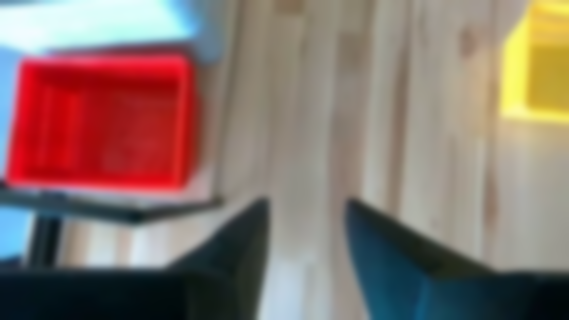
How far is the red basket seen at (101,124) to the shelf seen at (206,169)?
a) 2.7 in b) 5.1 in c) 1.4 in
b
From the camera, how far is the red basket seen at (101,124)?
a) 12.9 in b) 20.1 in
a
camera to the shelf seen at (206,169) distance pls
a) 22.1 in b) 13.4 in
b
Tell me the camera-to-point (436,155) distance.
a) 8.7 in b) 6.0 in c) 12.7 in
c
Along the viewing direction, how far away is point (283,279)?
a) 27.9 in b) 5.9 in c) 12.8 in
c
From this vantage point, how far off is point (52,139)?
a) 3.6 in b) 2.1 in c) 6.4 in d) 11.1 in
d
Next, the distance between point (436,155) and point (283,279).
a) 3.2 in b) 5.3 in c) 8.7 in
c
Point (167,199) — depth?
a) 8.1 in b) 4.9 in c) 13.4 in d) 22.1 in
c
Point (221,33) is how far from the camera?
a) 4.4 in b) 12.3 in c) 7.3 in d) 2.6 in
b
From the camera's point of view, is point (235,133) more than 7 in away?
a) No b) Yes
b
